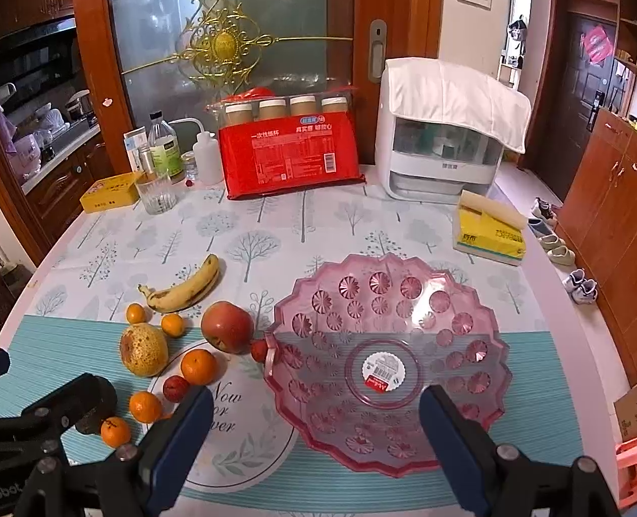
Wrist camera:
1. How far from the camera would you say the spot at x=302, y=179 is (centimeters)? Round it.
About 63 centimeters.
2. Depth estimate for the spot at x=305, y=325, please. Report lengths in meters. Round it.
About 0.36 meters.
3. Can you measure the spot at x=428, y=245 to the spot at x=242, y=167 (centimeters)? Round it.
About 39 centimeters.
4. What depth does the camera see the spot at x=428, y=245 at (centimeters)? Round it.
About 53 centimeters.
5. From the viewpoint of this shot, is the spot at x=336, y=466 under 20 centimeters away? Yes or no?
No.
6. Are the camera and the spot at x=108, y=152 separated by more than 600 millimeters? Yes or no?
Yes.
